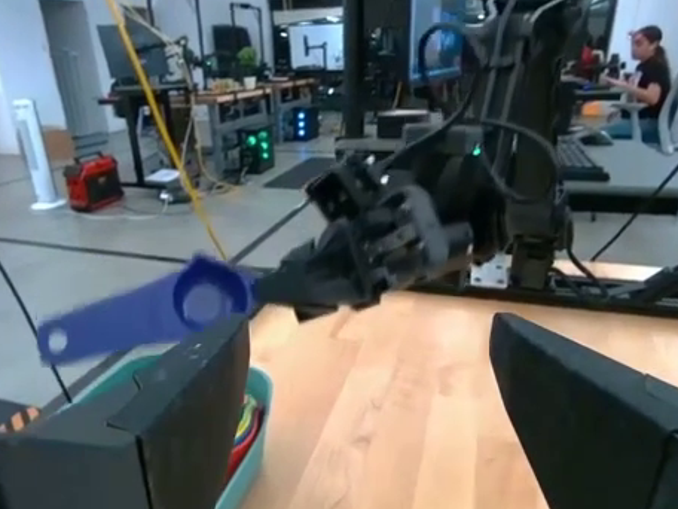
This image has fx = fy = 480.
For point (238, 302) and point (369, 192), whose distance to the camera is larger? Point (369, 192).
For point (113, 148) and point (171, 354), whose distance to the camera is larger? Point (113, 148).
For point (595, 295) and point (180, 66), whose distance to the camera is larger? Point (180, 66).
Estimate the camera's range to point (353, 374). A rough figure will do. 54 cm.
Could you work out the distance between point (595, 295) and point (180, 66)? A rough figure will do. 428 cm.
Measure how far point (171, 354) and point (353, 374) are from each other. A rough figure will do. 47 cm.
